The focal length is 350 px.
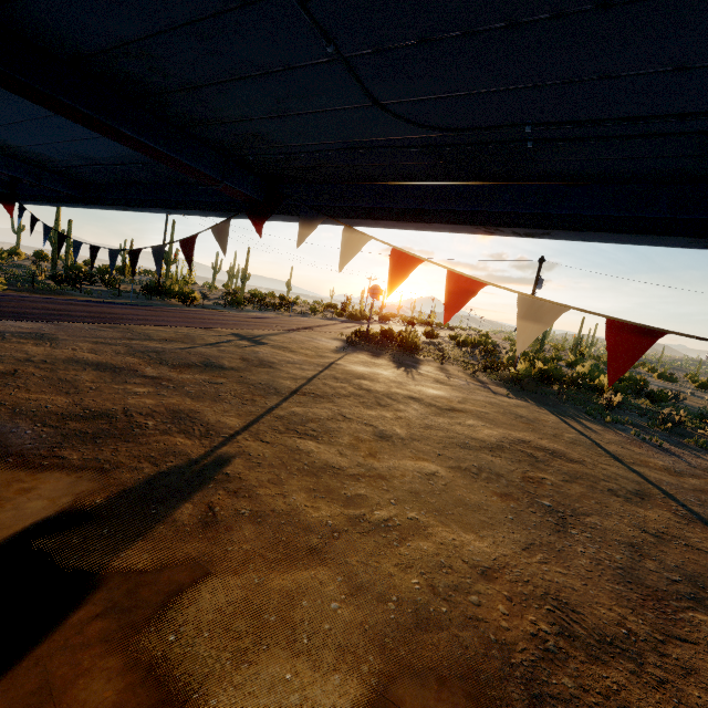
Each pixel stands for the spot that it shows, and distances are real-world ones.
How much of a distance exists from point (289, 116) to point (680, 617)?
24.6 feet

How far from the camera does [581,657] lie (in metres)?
3.91

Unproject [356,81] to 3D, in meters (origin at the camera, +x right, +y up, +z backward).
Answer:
(0.01, 1.23, -1.60)

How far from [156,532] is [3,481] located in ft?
7.95

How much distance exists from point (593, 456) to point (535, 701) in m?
9.85

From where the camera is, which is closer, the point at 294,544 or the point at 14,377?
the point at 294,544

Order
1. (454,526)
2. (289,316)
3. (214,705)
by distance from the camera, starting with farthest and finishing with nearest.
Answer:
(289,316) > (454,526) > (214,705)

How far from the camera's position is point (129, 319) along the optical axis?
58.4 feet

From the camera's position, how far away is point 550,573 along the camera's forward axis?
17.1 ft

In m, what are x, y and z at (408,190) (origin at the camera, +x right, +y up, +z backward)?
(0.42, 1.26, -2.73)

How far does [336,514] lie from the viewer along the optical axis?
570 cm

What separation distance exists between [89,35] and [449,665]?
5.50 meters

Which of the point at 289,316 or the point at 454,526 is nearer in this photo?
the point at 454,526

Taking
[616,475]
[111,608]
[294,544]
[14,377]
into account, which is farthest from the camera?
[616,475]

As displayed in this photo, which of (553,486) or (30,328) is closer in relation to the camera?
(553,486)

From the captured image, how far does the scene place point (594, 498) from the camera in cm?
815

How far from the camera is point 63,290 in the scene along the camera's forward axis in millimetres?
24531

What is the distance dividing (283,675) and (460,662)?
1.80 metres

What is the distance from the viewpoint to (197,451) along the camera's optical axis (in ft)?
22.3

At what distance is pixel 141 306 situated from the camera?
23797 millimetres

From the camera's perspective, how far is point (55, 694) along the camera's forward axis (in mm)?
2691

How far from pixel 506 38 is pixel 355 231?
172 centimetres

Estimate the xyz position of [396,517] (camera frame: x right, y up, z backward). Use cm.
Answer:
(72, -274, -595)
